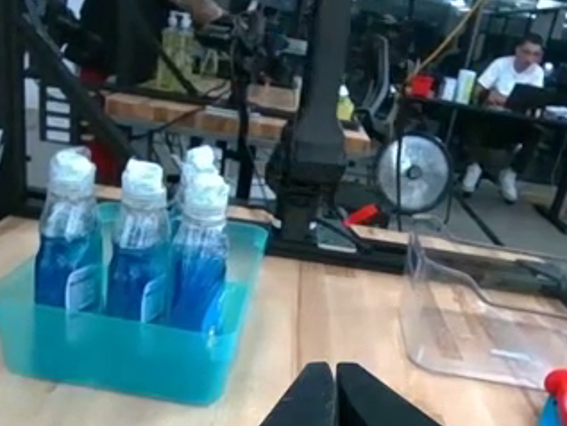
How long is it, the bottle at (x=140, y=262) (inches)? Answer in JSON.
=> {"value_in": 4.4}
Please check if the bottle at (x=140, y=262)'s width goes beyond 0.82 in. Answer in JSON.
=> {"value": true}
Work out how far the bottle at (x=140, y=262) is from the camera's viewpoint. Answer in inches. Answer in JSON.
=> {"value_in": 16.0}
